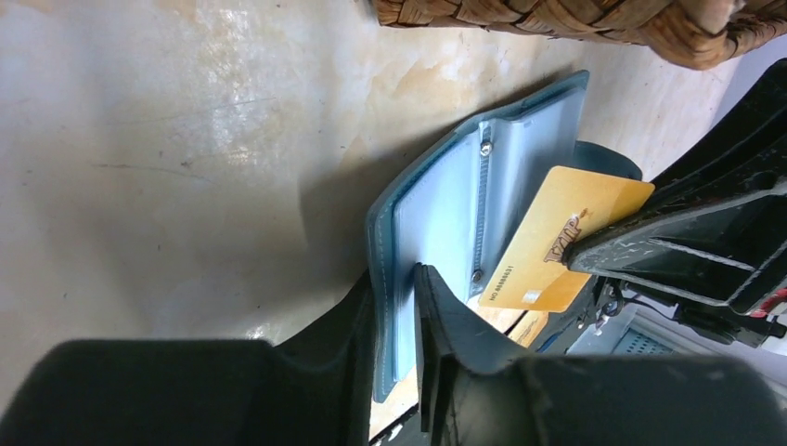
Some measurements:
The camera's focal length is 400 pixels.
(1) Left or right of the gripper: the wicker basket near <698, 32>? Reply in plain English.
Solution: To reach the wicker basket near <698, 32>, the hand has to go right.
